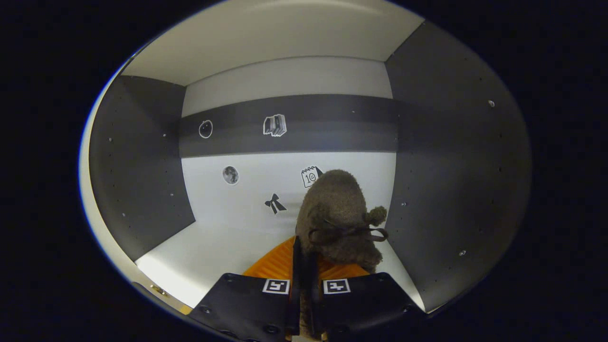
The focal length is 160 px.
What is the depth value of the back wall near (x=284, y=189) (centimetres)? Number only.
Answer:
28.6
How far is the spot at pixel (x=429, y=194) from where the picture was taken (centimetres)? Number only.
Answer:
15.5
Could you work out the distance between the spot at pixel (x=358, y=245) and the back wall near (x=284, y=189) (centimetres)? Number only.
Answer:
20.6
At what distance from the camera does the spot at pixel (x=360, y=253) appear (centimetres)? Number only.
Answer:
9.4
